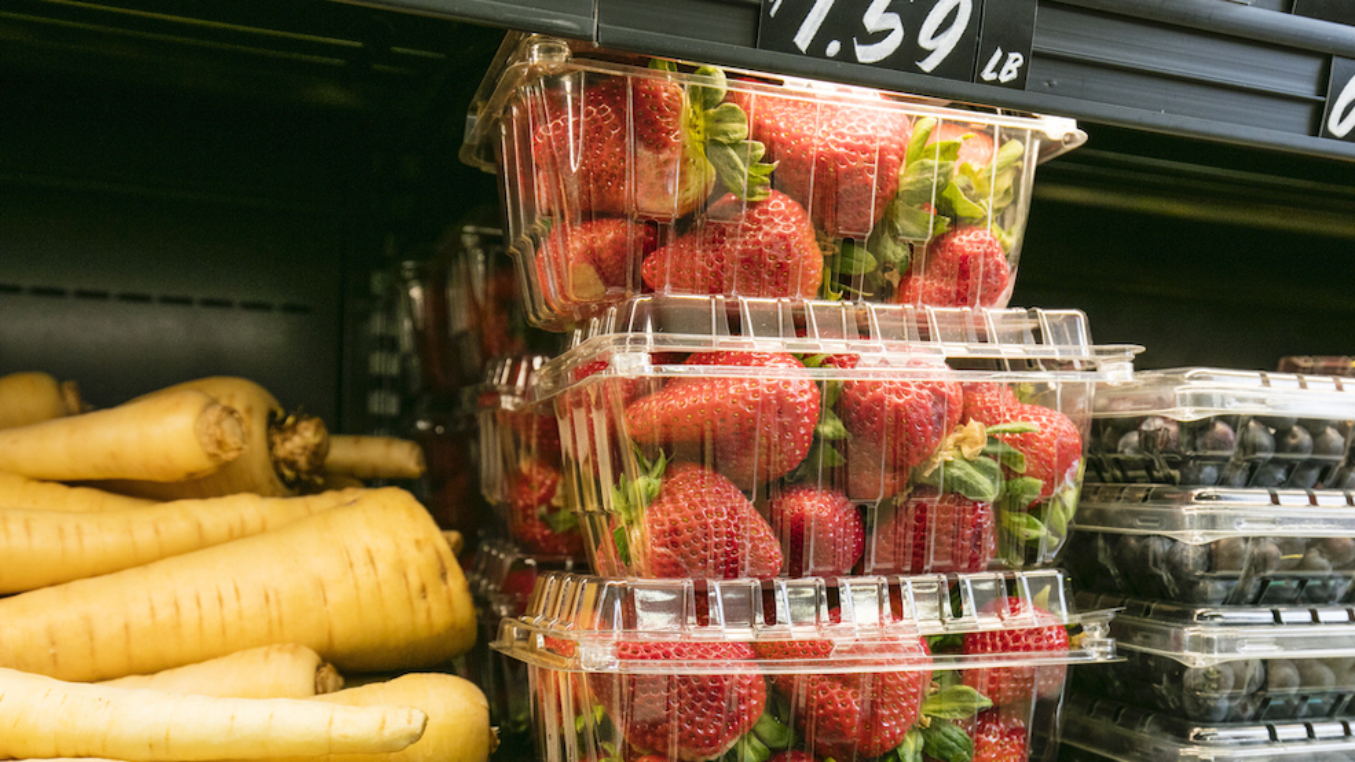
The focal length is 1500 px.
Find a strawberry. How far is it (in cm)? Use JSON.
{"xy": [733, 416], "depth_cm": 42.8}
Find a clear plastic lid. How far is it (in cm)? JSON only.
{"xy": [801, 619], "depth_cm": 44.2}
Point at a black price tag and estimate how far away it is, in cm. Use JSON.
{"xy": [892, 19], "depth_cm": 41.3}
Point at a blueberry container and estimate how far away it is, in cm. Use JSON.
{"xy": [1236, 744], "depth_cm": 51.3}
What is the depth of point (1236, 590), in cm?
52.2
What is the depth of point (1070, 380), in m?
0.484
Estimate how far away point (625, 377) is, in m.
0.424
